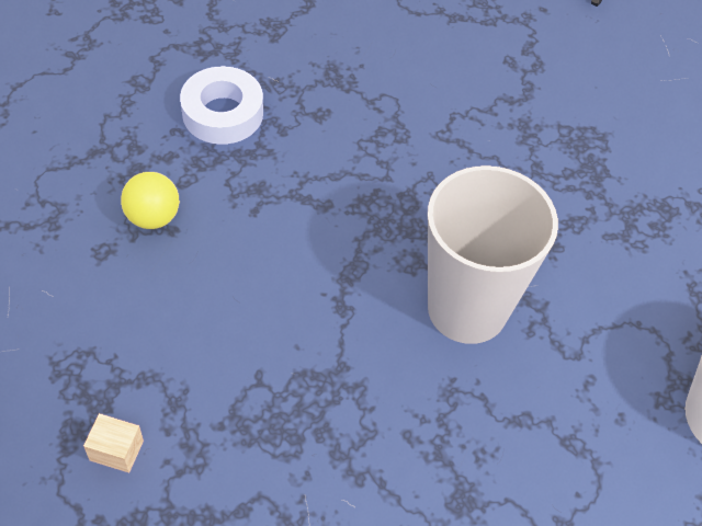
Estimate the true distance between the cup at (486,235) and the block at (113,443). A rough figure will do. approximately 27 cm
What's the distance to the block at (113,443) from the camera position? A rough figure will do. approximately 62 cm
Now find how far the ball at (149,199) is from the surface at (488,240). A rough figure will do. approximately 23 cm
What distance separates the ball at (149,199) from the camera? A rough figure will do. approximately 70 cm
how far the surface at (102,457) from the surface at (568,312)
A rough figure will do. approximately 32 cm
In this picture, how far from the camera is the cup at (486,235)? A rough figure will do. approximately 68 cm
